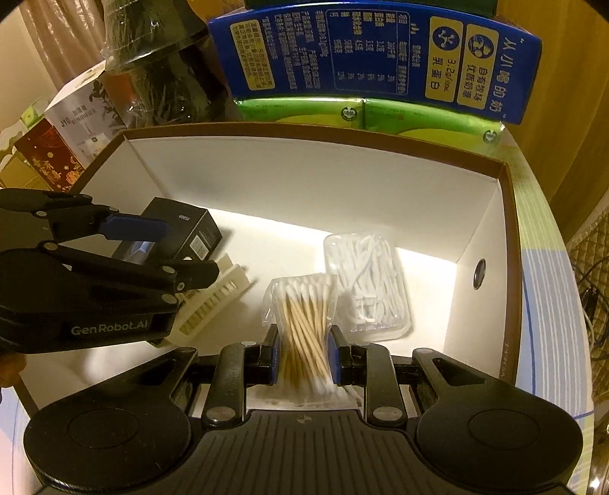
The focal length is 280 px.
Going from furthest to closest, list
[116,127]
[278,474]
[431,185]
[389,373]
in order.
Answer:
1. [116,127]
2. [431,185]
3. [389,373]
4. [278,474]

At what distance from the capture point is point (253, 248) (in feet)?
0.884

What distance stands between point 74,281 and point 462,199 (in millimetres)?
216

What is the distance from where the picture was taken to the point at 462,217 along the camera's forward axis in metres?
0.179

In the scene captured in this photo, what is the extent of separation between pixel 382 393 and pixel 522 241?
0.270 meters

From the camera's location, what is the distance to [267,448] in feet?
0.154

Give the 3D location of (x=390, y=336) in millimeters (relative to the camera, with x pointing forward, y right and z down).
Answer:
(203, 66, 55)

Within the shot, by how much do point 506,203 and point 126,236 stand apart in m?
0.248

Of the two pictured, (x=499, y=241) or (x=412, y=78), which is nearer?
(x=499, y=241)

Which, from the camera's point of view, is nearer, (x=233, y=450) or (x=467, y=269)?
(x=233, y=450)

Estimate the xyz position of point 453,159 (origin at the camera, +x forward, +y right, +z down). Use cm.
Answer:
(14.7, 9.1, -6.3)

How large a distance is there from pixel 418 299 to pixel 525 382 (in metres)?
0.125

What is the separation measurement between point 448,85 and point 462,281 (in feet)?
0.528

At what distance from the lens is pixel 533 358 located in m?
0.175

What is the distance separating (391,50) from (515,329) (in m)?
0.210

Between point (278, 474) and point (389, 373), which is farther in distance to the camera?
point (389, 373)

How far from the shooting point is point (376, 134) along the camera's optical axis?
6.22 inches

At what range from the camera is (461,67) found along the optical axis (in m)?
0.159

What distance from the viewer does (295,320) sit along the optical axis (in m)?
0.141

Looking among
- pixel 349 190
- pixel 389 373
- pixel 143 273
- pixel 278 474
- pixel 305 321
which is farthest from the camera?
pixel 349 190

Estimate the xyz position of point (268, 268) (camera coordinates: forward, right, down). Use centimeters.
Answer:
(25.7, -3.1, 0.4)

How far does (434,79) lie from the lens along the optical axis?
178 millimetres

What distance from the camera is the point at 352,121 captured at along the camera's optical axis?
237 mm
